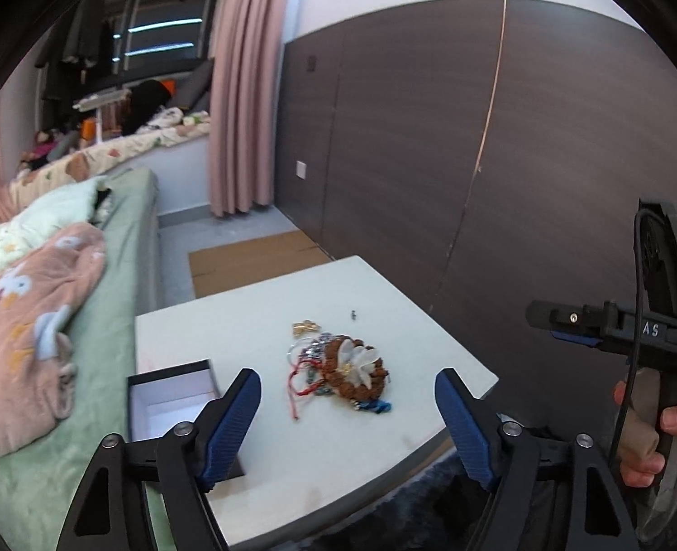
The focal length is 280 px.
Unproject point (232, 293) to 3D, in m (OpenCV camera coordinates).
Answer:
(-0.181, 0.028, 0.450)

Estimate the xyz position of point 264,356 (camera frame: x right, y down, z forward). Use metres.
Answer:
(-0.099, 0.106, 0.350)

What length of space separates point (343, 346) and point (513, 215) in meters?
0.562

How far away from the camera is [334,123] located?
1.131m

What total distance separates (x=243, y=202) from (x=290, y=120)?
60.0 cm

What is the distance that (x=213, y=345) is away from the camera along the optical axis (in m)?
0.351

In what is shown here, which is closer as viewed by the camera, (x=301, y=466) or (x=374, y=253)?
(x=301, y=466)

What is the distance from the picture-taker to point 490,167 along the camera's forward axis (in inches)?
24.00

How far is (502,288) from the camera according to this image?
663 millimetres

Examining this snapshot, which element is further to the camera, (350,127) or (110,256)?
(350,127)

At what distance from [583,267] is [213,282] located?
134.5cm

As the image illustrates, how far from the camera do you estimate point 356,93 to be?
3.148ft

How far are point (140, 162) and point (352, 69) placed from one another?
1.308m

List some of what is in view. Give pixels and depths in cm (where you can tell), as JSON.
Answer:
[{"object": "low white worktop", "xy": [262, 435], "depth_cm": 25.7}, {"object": "bed", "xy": [117, 299], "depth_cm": 40.8}, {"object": "rumpled pink blanket", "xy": [22, 344]}, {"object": "black box", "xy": [172, 380], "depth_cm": 25.2}]

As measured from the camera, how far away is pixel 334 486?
0.216 meters

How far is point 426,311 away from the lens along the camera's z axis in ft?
3.065

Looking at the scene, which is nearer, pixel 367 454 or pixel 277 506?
pixel 277 506

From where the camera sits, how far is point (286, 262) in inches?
53.69
